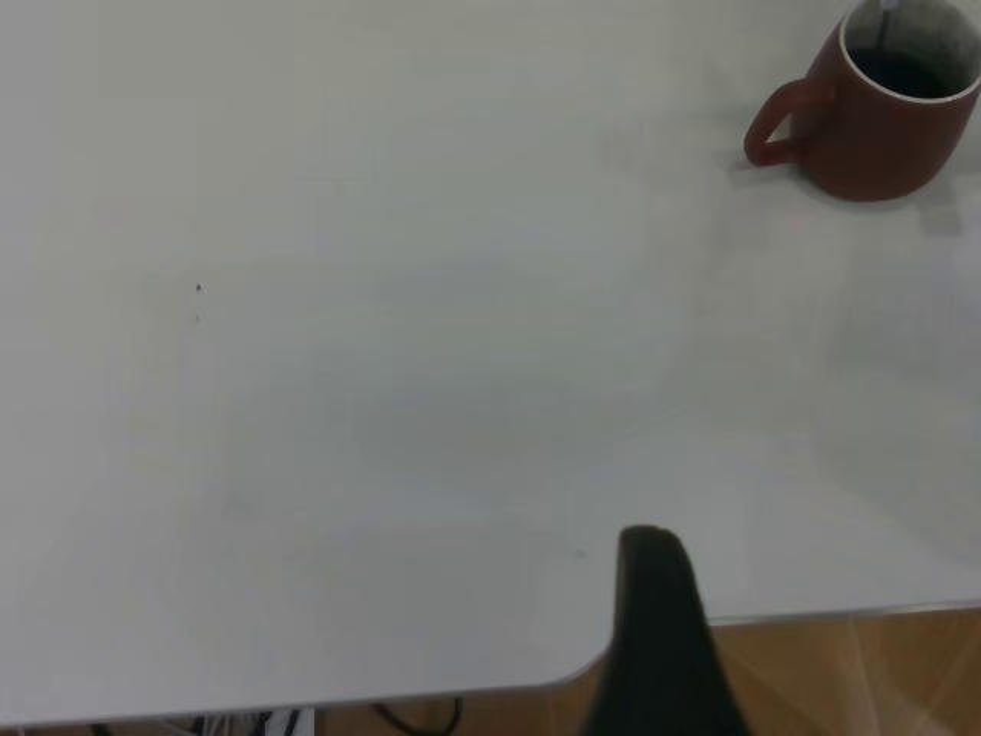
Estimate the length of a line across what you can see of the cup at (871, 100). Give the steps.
Physical span: about 9.7 cm
Opposite edges: (820, 53), (941, 166)
Span in pixels = sqrt((941 - 820)^2 + (166 - 53)^2) = 166 px
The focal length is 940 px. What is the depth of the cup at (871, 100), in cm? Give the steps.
Distance from the camera = focal length * physical span / span in pixels = 940 * 9.7 / 166 = 54.9 cm
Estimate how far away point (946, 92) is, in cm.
55.1
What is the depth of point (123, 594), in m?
0.468
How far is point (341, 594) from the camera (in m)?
0.468
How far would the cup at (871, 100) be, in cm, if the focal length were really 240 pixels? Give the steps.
Distance from the camera = focal length * physical span / span in pixels = 240 * 9.7 / 166 = 14.0 cm
